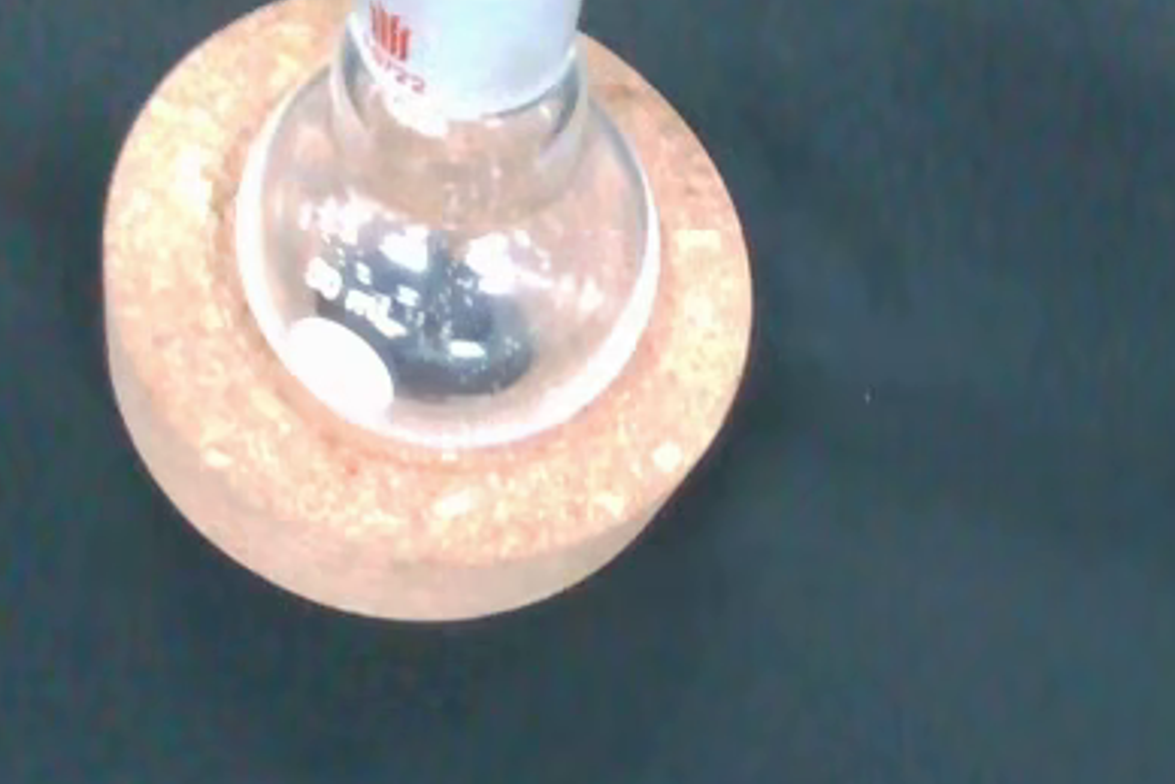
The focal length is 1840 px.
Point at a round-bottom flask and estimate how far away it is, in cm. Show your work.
Pixel: (449, 252)
Opposite edges: (283, 106), (652, 203)
Size in pixels = sqrt((652 - 283)**2 + (203 - 106)**2) = 382 px
Actual size ~ 4.4 cm
Depth = focal length * actual size / size in pixels = 1840 * 4.4 / 382 = 21.2 cm
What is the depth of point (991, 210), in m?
0.294
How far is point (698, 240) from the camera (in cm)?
24.1
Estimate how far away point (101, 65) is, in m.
0.251
